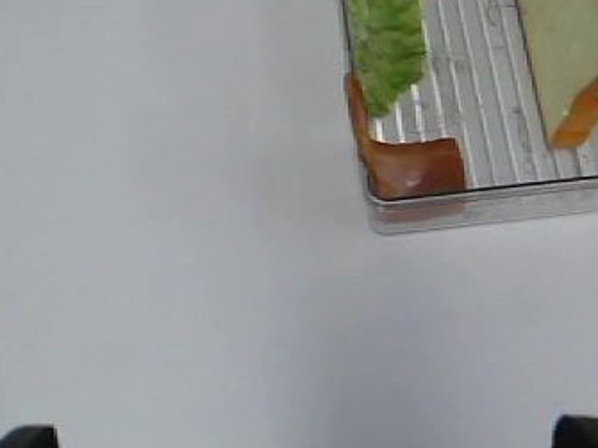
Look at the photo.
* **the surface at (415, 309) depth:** 42.4 cm
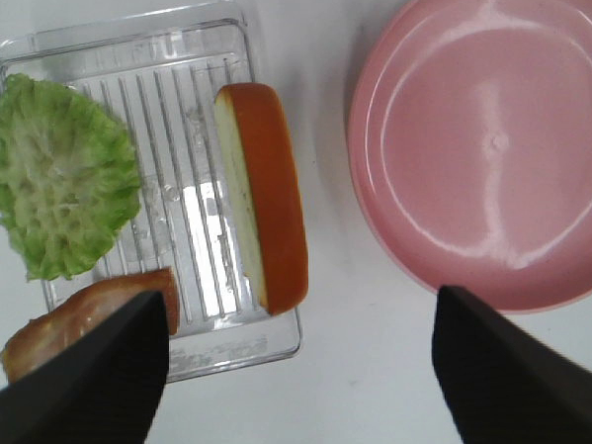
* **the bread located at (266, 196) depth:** 17.9 cm
